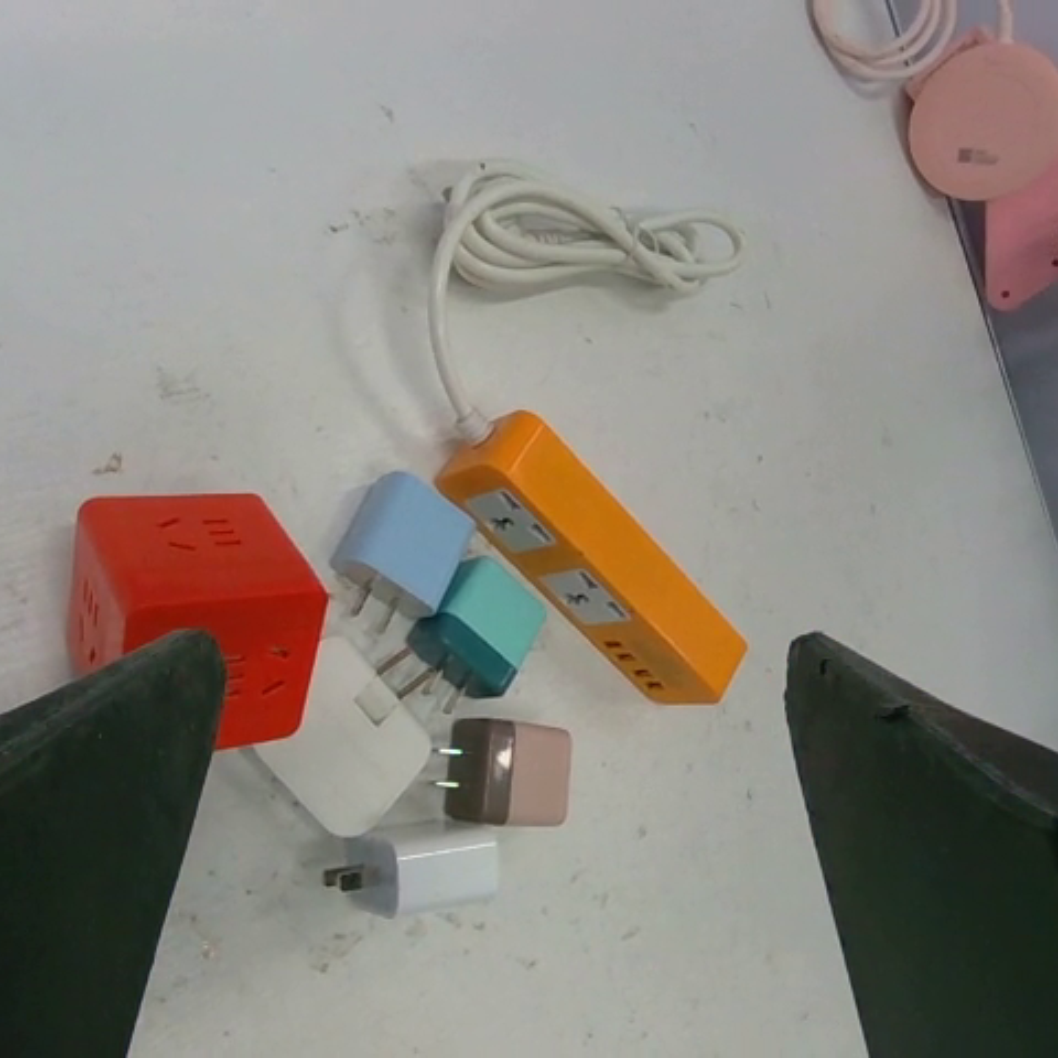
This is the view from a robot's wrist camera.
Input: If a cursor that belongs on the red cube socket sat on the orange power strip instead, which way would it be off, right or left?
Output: Right.
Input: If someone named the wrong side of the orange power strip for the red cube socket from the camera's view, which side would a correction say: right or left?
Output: Left.
